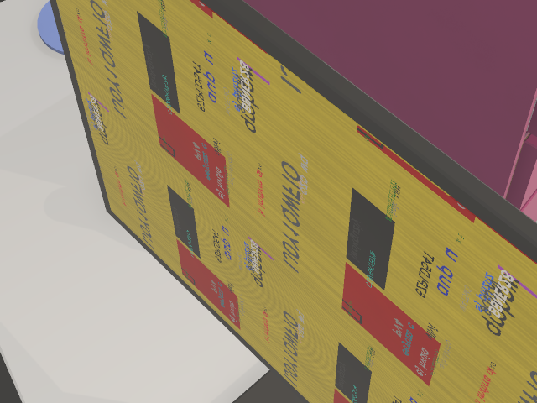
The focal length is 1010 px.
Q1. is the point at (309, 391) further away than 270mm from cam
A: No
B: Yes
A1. B: Yes

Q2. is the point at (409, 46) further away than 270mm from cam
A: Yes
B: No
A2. A: Yes

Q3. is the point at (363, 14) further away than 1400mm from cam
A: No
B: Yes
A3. A: No

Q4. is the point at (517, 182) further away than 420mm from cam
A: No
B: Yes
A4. B: Yes

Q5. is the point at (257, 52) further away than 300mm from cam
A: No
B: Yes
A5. B: Yes

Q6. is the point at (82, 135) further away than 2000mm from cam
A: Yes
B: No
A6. B: No

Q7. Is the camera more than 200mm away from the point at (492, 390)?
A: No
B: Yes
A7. B: Yes

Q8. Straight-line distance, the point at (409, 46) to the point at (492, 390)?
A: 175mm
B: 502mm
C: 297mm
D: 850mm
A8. C: 297mm

